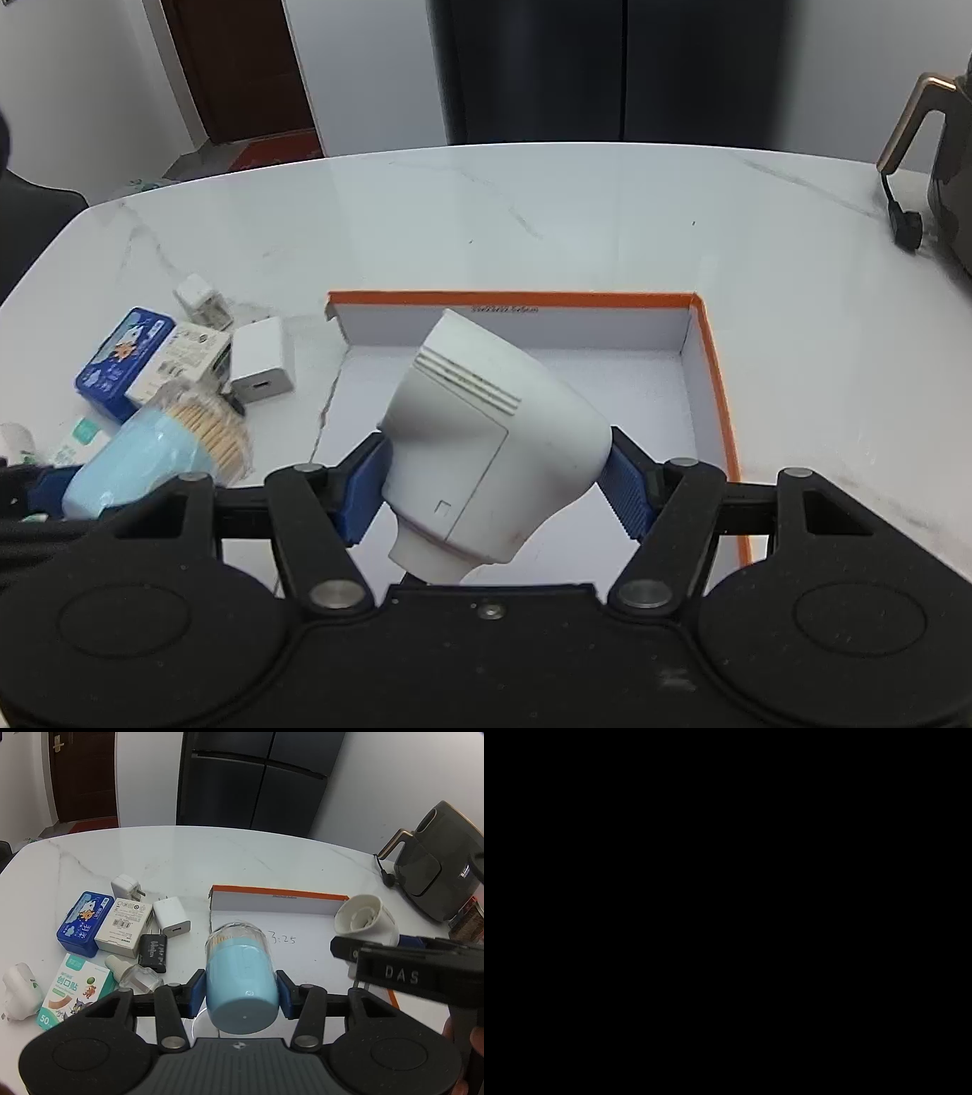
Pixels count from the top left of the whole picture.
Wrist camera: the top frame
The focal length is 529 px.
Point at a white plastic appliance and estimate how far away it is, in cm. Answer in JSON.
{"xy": [488, 442], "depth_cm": 11.3}
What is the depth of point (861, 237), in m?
0.398
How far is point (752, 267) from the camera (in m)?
0.383
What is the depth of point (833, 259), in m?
0.381
